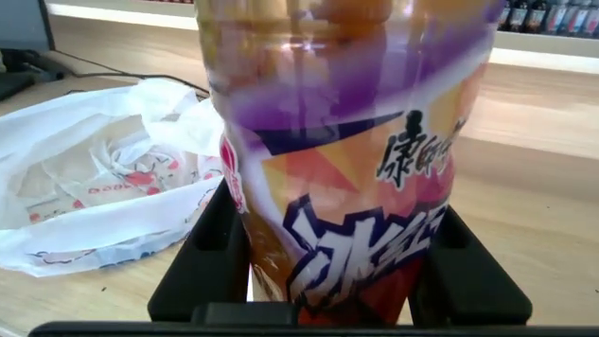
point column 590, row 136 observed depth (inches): 18.6
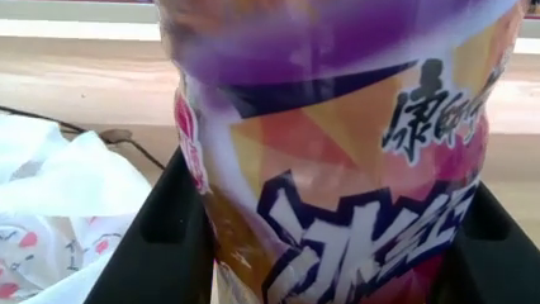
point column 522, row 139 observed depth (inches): 22.7
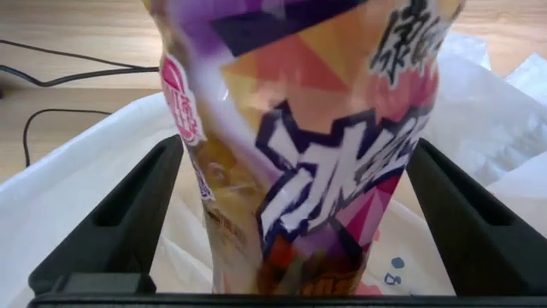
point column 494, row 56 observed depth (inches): 14.1
